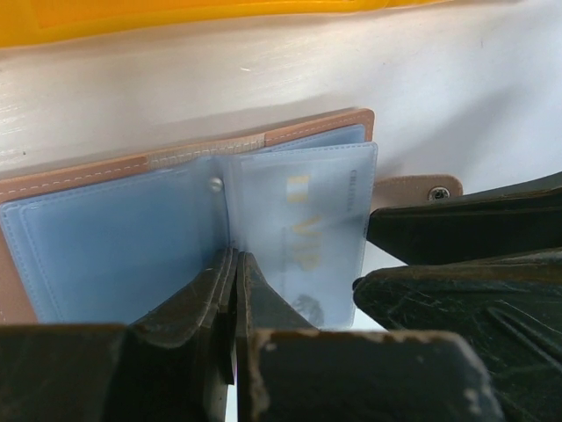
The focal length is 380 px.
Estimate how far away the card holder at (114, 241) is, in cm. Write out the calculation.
Real span ≈ 12.8 cm
Opposite edges: (27, 292), (365, 222)
Span in the image = √((365 − 27)² + (292 − 222)²) = 345 px
Depth = focal length × real span / span in the image = 380 × 12.8 / 345 = 14.1 cm
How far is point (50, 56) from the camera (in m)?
0.12
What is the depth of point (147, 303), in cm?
14.7
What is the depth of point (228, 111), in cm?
14.7
